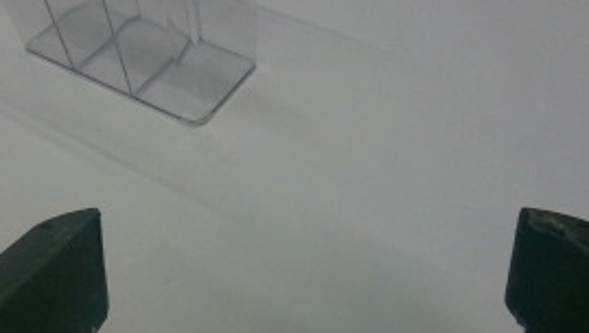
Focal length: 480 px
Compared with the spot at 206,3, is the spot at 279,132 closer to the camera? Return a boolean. False
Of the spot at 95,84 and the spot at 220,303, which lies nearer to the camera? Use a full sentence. Of the spot at 95,84 and the spot at 220,303, the one in front from the camera's view is the spot at 220,303.
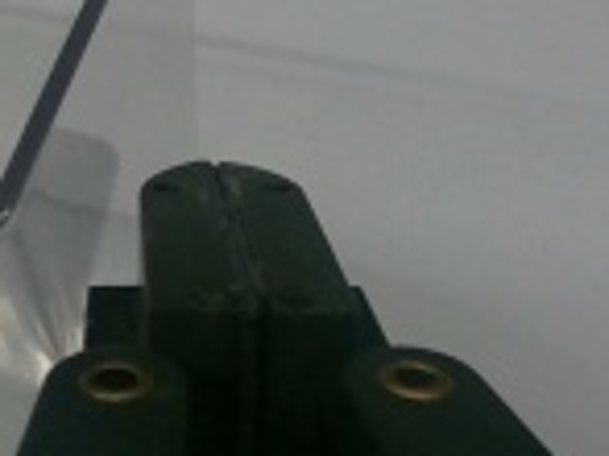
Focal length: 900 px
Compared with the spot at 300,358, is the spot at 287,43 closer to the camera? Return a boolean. False
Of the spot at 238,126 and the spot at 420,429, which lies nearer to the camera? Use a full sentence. Of the spot at 238,126 and the spot at 420,429, the one in front from the camera's view is the spot at 420,429.
